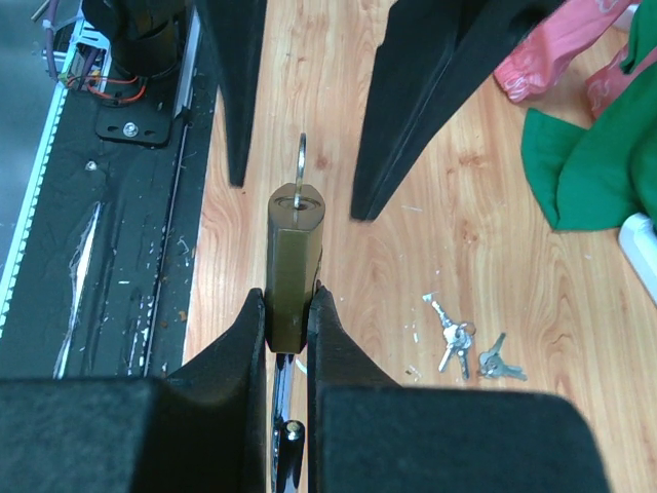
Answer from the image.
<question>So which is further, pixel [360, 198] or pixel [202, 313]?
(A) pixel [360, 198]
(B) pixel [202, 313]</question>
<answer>B</answer>
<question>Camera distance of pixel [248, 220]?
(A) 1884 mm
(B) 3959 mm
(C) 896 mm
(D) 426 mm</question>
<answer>D</answer>
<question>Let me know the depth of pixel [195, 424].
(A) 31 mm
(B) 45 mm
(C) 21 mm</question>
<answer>B</answer>
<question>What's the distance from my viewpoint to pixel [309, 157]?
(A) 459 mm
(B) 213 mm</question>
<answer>A</answer>
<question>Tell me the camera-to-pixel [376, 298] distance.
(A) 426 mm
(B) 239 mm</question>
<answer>A</answer>
